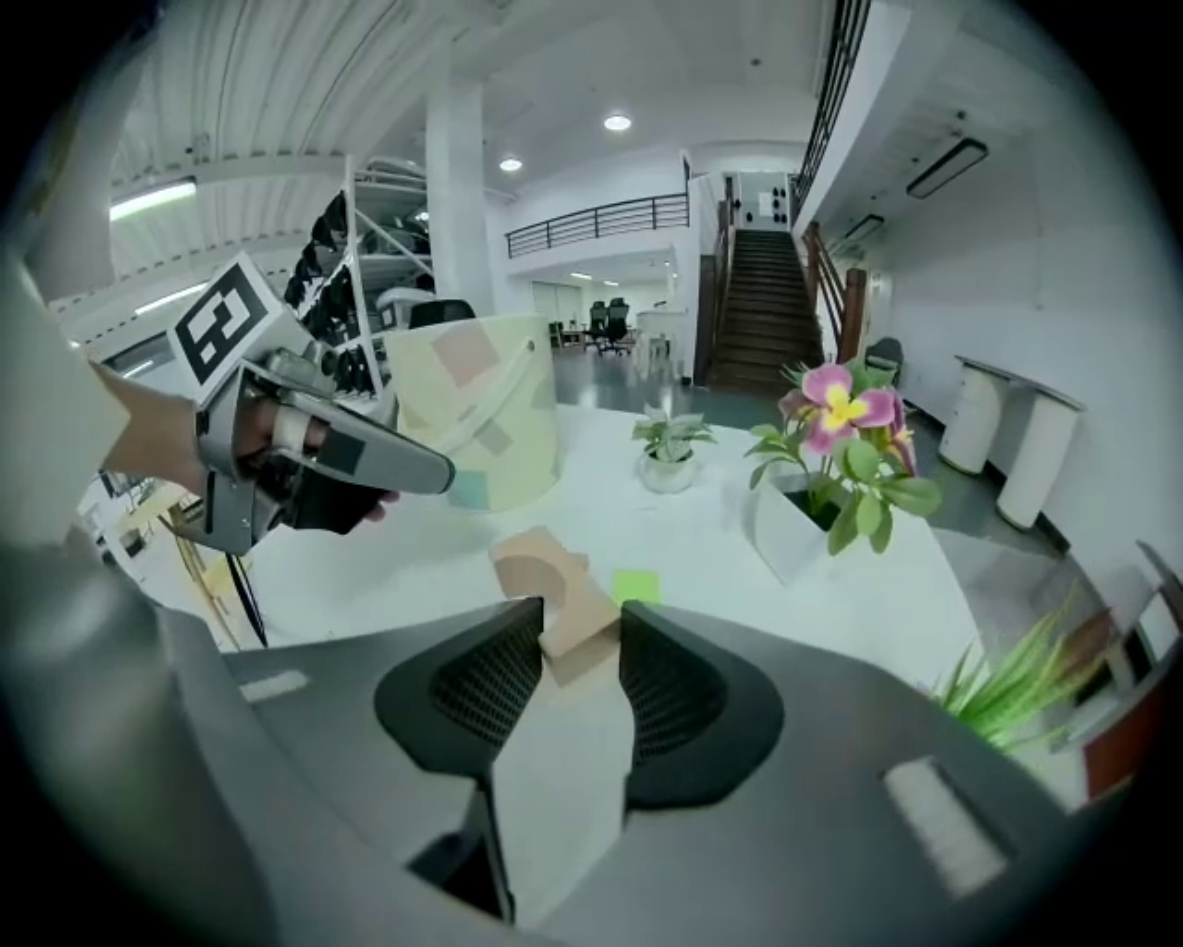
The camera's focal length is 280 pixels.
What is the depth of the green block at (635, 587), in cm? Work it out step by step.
Actual size ≈ 3.0 cm
Endpoints: (612, 587), (660, 587)
Size in pixels = 660 − 612 = 48 px
Depth = focal length × actual size / size in pixels = 280 × 3.0 / 48 = 17.5 cm
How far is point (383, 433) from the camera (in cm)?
13.1
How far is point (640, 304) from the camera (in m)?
4.809
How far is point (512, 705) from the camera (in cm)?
8.3
